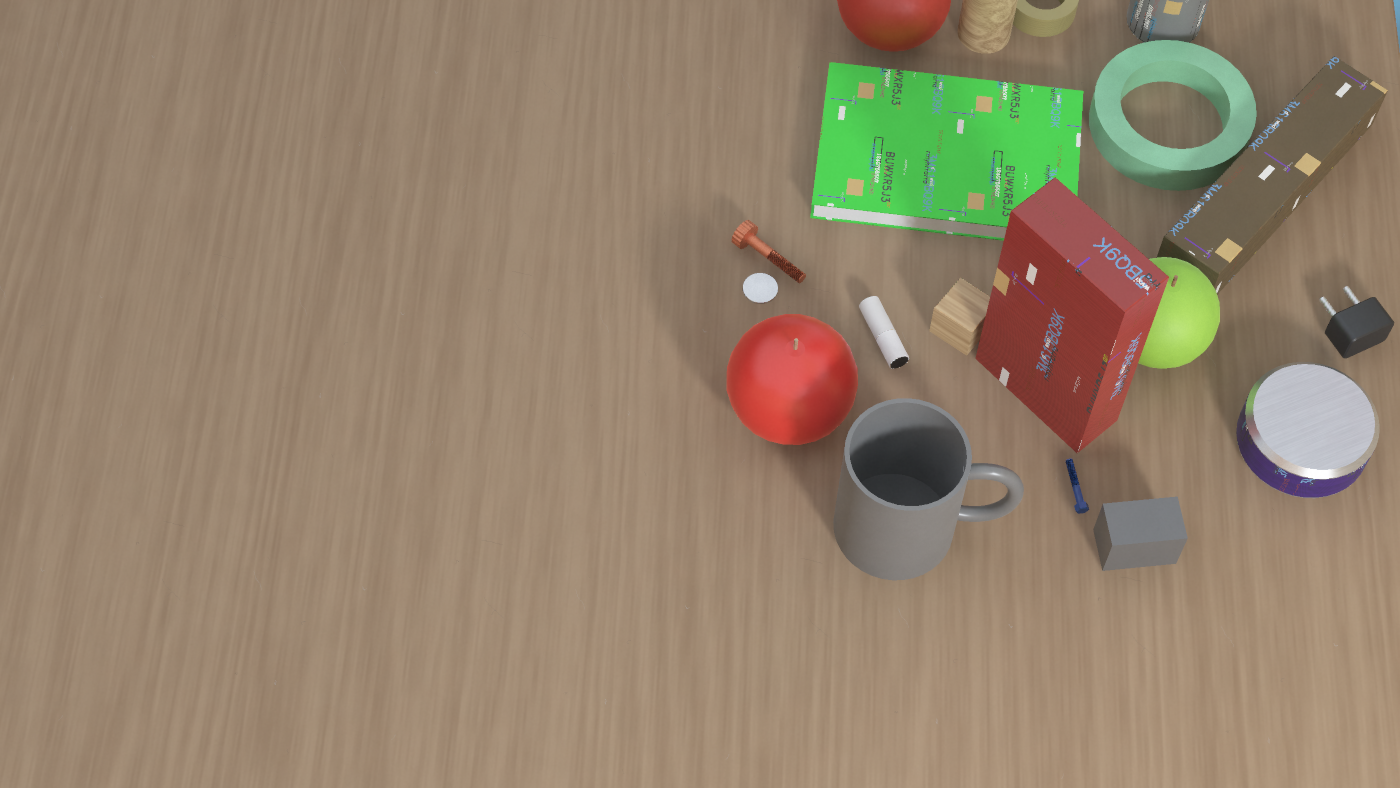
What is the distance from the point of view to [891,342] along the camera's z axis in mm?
1514

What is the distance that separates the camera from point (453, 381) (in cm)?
151.0

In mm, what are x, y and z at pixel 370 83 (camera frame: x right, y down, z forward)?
(-232, -218, 1628)

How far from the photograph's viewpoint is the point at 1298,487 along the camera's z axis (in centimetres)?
146.5

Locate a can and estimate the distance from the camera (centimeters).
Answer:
(1307, 429), 146.4 centimeters

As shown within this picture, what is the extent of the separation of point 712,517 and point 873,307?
0.601ft

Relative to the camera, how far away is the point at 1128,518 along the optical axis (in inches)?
56.27

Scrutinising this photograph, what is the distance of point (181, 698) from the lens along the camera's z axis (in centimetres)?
139.8

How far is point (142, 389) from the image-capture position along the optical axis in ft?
4.930

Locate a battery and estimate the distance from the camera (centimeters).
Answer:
(884, 332), 151.8 centimeters

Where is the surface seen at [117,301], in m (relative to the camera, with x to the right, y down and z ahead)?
(-0.386, -0.061, 1.535)

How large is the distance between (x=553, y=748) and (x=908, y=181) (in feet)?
1.522

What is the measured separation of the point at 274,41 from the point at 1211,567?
29.29 inches

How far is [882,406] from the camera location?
139.6 centimetres

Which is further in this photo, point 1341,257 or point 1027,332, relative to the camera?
point 1341,257

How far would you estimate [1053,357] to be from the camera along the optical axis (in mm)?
1440

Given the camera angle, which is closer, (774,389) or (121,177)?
(774,389)

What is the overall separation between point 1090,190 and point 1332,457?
0.858ft
